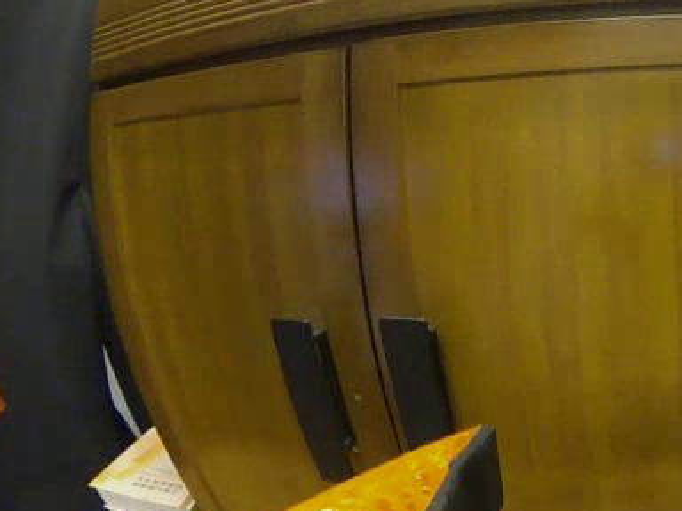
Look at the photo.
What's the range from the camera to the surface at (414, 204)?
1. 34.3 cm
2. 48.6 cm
1
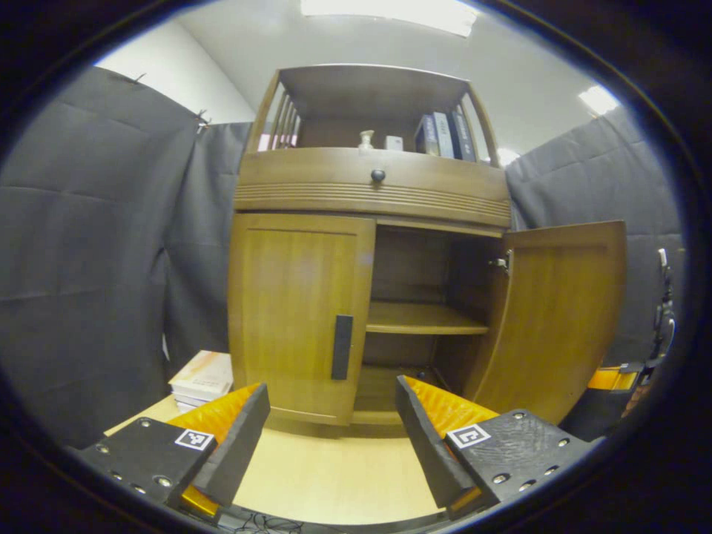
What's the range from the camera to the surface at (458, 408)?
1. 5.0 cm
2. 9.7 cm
2
